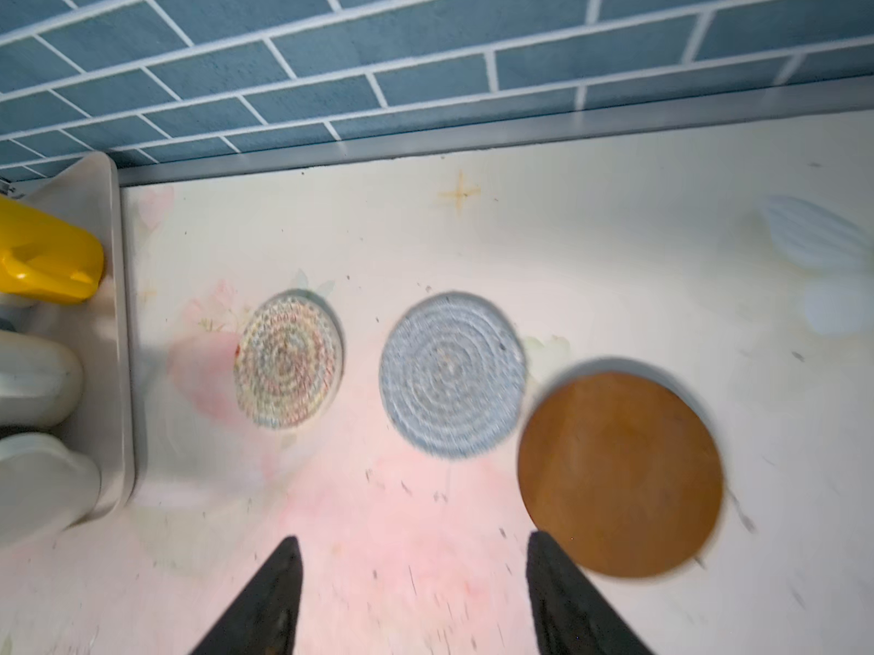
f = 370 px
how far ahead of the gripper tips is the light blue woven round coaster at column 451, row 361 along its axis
17.1 cm.

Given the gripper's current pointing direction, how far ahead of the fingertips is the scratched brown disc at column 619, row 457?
10.7 cm.

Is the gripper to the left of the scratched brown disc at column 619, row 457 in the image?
Yes.

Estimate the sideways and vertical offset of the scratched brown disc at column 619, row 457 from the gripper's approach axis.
12.7 cm to the right, 7.1 cm down.

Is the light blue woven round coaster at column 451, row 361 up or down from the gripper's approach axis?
Down.

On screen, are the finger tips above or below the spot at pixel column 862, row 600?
Above.

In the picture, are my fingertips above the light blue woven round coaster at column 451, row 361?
No.

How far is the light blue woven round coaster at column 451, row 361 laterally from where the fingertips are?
3.2 cm to the right.

